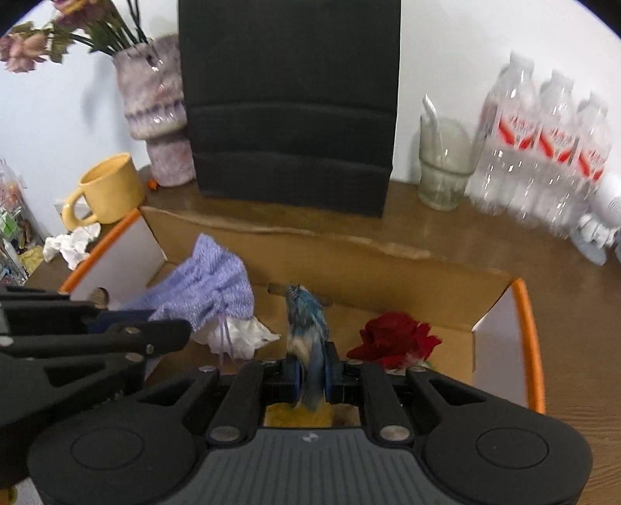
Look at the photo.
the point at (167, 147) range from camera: 36.2 cm
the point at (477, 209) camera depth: 34.6 cm
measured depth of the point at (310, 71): 23.3 cm
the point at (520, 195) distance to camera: 31.3 cm
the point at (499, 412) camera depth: 5.5 cm
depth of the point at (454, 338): 21.4 cm
